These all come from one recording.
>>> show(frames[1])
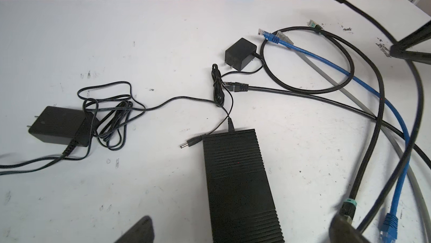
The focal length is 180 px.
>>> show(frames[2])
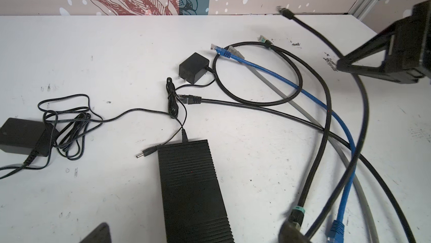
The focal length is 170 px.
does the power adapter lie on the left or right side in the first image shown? Left.
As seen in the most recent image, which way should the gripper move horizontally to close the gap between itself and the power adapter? Left.
